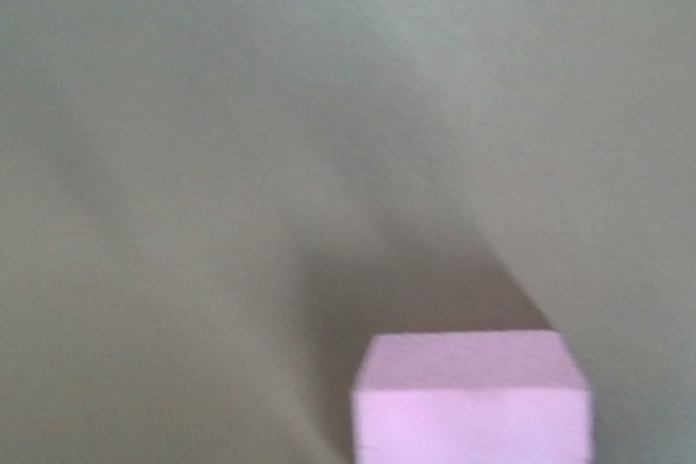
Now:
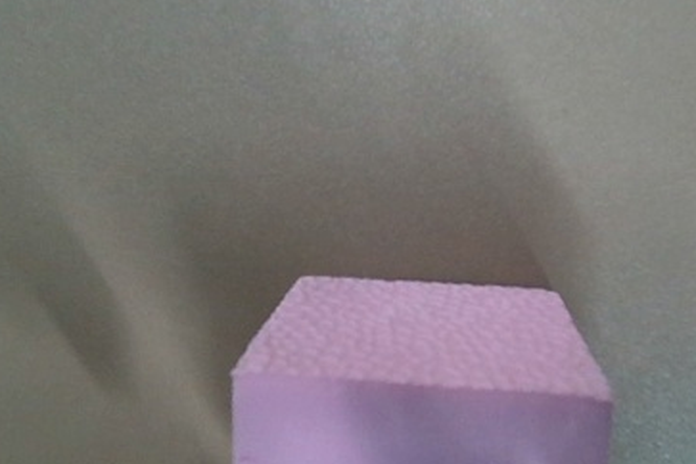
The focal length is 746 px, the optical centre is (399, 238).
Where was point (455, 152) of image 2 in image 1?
[473, 240]
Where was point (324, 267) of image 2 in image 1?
[387, 328]
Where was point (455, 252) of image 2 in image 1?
[479, 310]
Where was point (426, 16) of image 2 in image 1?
[445, 149]
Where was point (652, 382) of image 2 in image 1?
[632, 393]
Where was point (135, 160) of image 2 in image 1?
[249, 263]
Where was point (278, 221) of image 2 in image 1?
[352, 298]
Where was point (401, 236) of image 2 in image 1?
[440, 302]
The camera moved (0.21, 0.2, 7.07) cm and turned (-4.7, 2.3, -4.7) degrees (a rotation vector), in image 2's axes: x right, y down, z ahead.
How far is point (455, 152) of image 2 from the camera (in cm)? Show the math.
Same point in image 1: (473, 240)
Lens distortion: small
Without the rotation = (473, 240) rotated by (4.7, -2.3, 4.7) degrees = (445, 184)
Shift in y = 184 - 152 = 32 px
Pixels from centre = 184 - 238 = -54 px
Depth = (focal length * move down - pixels from centre * move ahead) / shift = (746 * 0.2 - (-54) * 7.07) / 32 = (149.2 - (-381.78)) / 32 = 530.98 / 32 = 16.6 cm
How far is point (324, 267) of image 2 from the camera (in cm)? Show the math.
Same point in image 1: (387, 328)
Lens distortion: small
Without the rotation = (387, 328) rotated by (4.7, -2.3, 4.7) degrees = (352, 264)
Shift in x = 352 - 324 = 28 px
Pixels from centre = 352 - 399 = -47 px
Depth = (focal length * move right - pixels from centre * move ahead) / shift = (746 * 0.21 - (-47) * 7.07) / 28 = (156.66 - (-332.29)) / 28 = 488.95 / 28 = 17.5 cm
